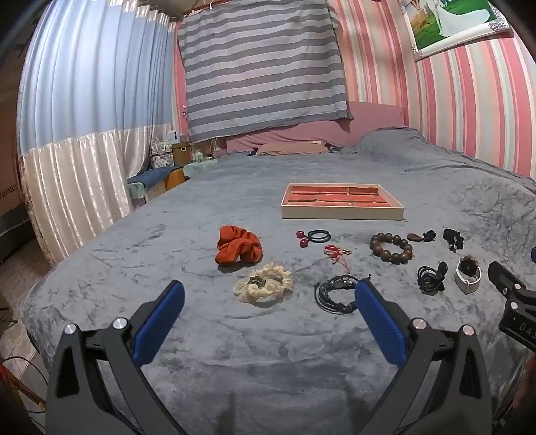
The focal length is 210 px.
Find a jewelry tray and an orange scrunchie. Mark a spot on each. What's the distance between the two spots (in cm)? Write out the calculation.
Jewelry tray: at (304, 200), depth ≈ 64.9 cm
Orange scrunchie: at (235, 242), depth ≈ 35.0 cm
Difference across the image ≈ 19.8 cm
Depth difference = 64.9 - 35.0 = 29.9 cm
Distance = √(difference across the image² + depth difference²) = √(19.8² + 29.9²) = 35.9 cm
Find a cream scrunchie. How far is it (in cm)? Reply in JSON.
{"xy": [248, 292], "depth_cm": 27.1}
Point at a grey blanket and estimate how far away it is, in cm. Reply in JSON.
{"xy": [289, 366], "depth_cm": 17.3}
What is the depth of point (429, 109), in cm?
126.0
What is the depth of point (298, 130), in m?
1.971
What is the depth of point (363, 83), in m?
1.758
